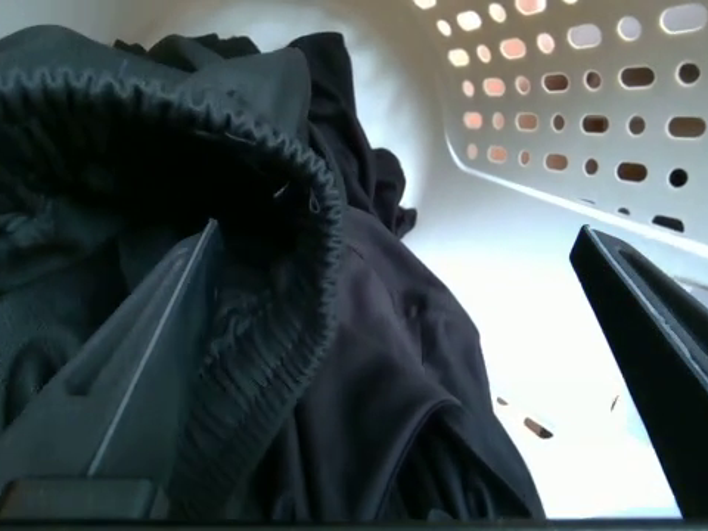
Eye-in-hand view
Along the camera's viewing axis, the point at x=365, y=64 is 501 mm out.
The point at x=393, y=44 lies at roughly 498 mm from the camera.
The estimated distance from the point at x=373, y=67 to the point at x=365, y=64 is 11 mm.
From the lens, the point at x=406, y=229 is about 563 mm away.
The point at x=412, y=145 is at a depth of 554 mm.
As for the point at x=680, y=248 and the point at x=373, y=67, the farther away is the point at x=373, y=67.
